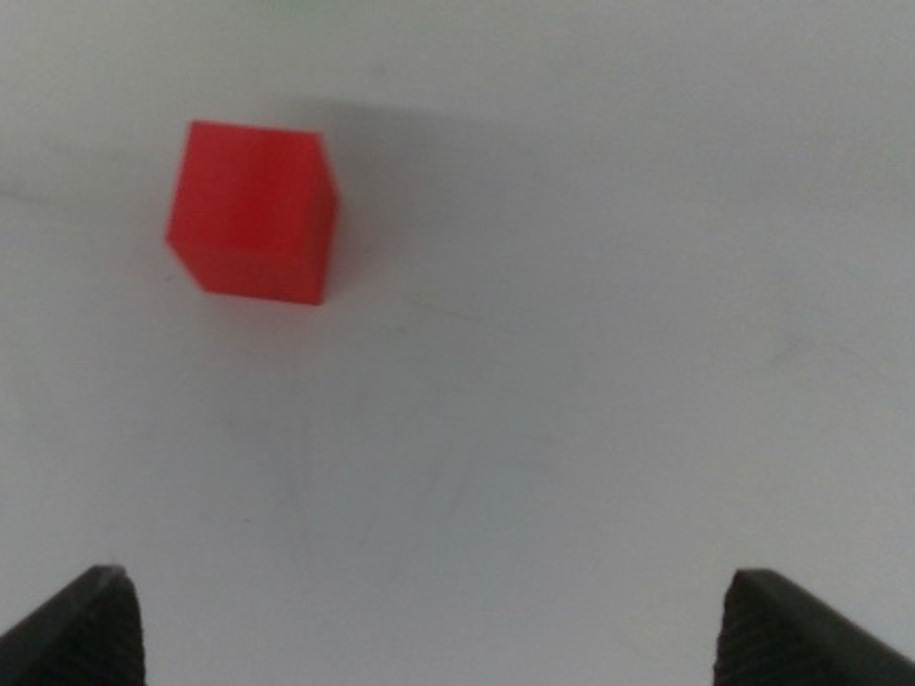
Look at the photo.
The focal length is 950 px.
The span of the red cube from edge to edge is sixty-six millimetres.
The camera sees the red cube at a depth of three hundred forty-one millimetres.
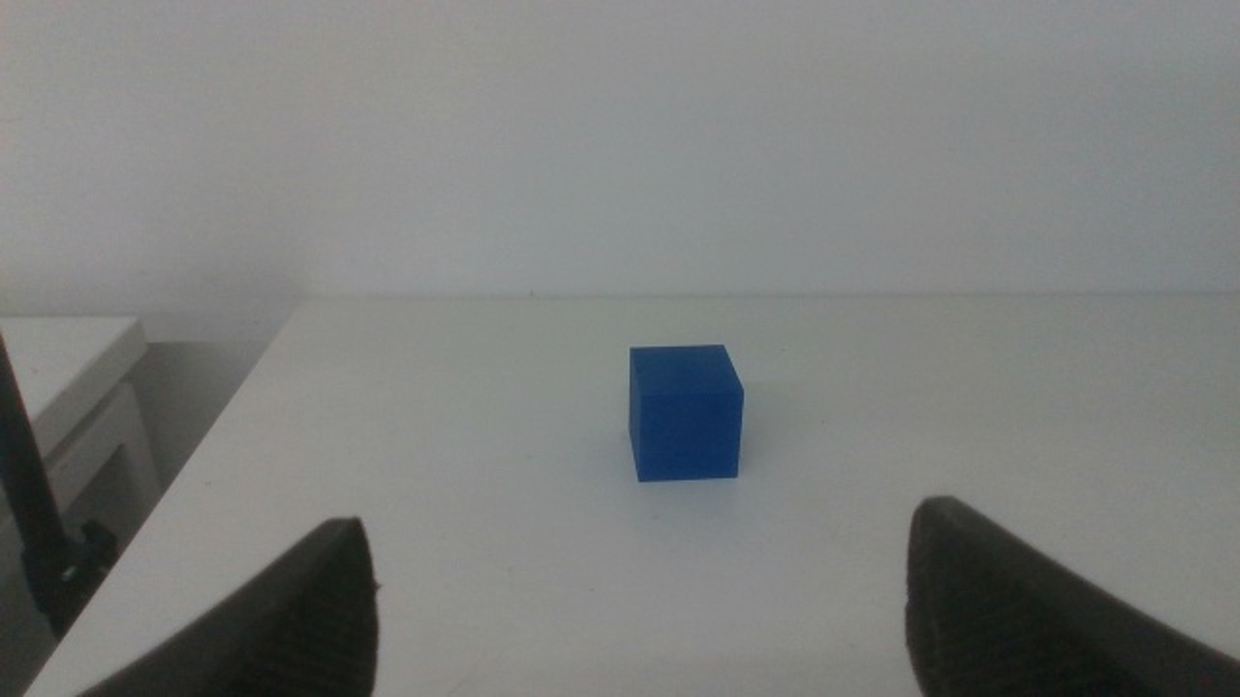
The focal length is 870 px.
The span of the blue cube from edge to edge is fifty-four millimetres.
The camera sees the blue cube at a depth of four hundred fifteen millimetres.
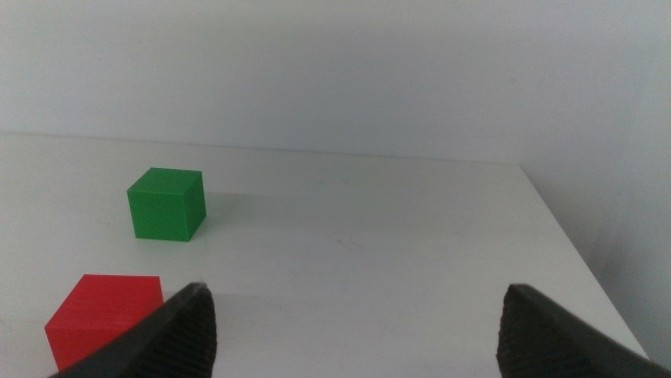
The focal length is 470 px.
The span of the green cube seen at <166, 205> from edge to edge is seventy millimetres.
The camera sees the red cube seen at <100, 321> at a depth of two hundred seventy millimetres.
